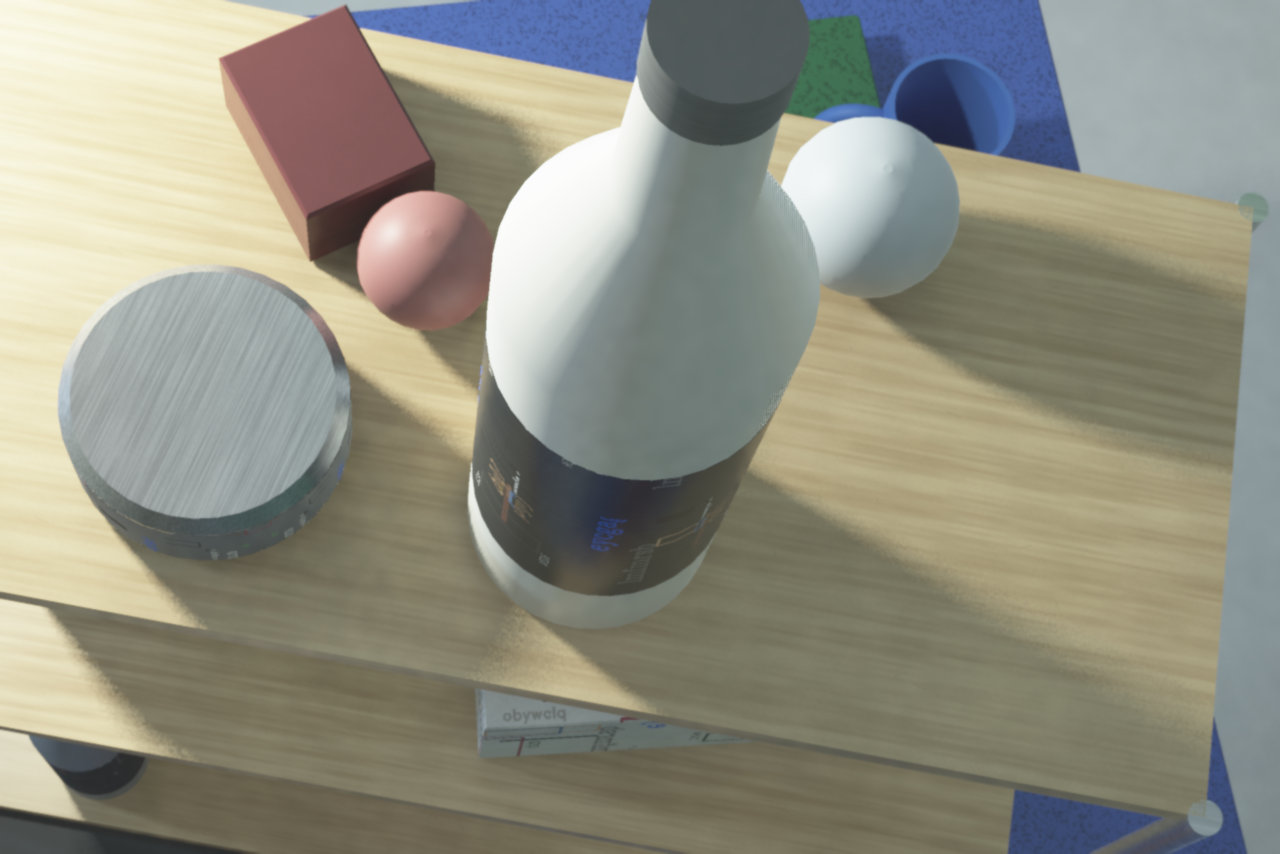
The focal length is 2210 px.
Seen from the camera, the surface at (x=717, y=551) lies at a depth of 683mm.
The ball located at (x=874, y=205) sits 667mm from the camera.
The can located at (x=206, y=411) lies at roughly 644mm from the camera.
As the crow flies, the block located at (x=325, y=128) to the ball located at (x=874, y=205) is 170mm.
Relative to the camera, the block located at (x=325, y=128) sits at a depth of 678mm.
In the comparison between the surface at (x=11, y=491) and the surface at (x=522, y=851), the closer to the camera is the surface at (x=11, y=491).
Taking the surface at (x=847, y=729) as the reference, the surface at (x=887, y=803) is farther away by 239mm.
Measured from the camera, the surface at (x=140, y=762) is 1096mm away.
